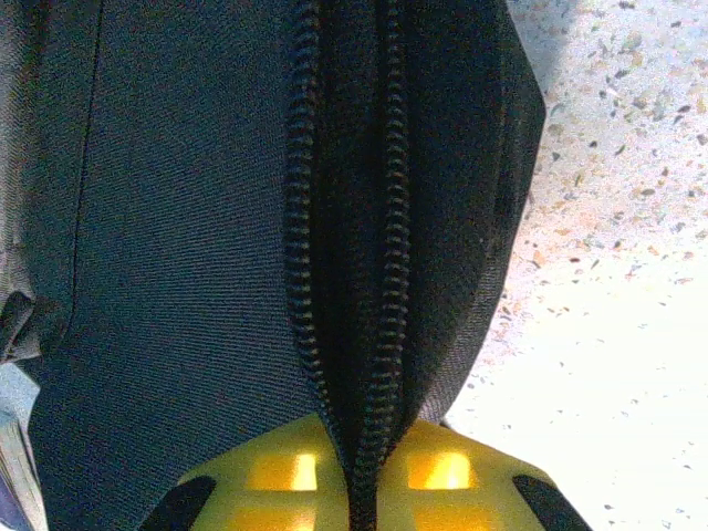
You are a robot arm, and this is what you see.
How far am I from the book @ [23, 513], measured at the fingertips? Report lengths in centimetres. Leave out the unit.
41.5
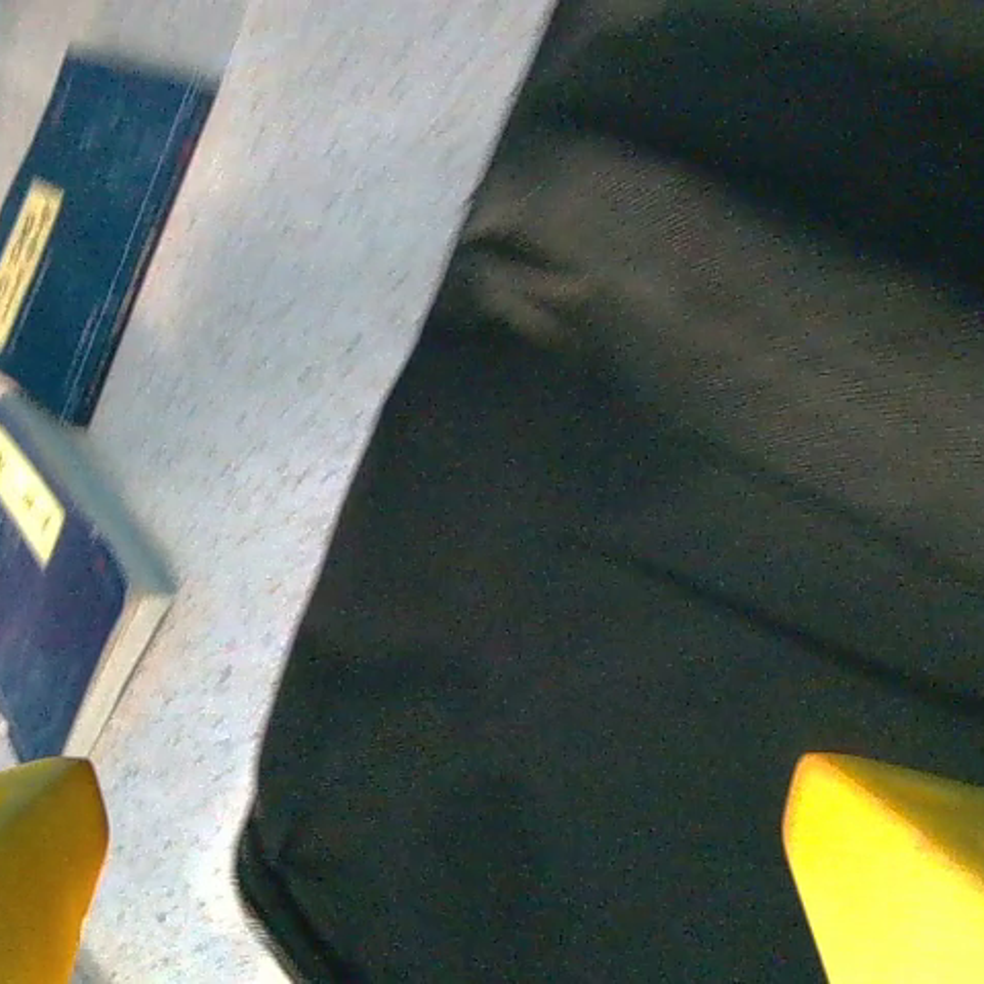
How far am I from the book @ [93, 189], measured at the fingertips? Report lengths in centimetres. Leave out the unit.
42.9
